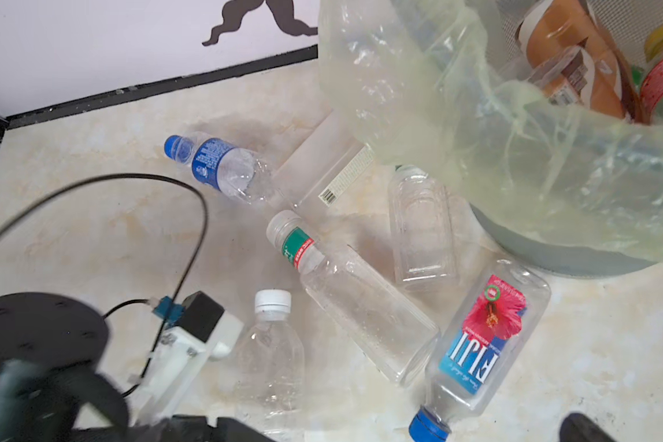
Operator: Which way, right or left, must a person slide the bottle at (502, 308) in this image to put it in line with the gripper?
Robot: left
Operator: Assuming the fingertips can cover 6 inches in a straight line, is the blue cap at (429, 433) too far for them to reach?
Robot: yes
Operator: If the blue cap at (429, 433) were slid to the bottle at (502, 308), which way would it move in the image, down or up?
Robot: up
